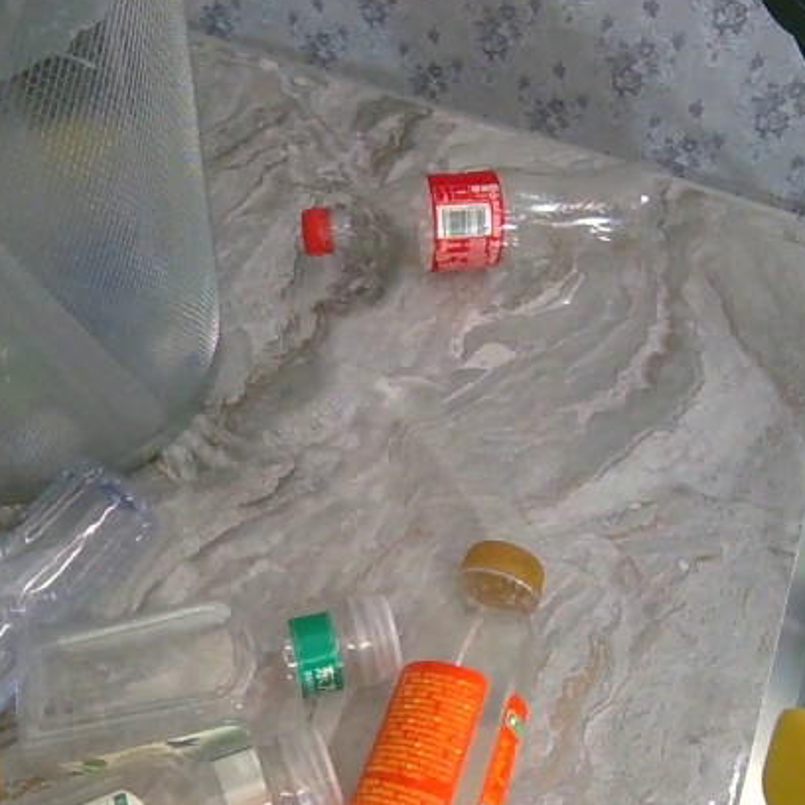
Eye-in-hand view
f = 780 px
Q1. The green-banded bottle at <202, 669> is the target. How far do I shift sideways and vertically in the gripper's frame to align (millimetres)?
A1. Aligning the claw with the green-banded bottle at <202, 669> in the gripper's frame takes 73 millimeters left and 150 millimeters down.

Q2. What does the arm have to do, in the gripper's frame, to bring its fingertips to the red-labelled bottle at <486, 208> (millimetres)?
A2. The gripper-frame move from the fingertips to the red-labelled bottle at <486, 208> is 68 millimeters right, 7 millimeters up and 434 millimeters forward.

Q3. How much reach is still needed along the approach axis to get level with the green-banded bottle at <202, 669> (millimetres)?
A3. The green-banded bottle at <202, 669> lies ahead of the gripper tips, along the gripper axis, by 189 millimeters.

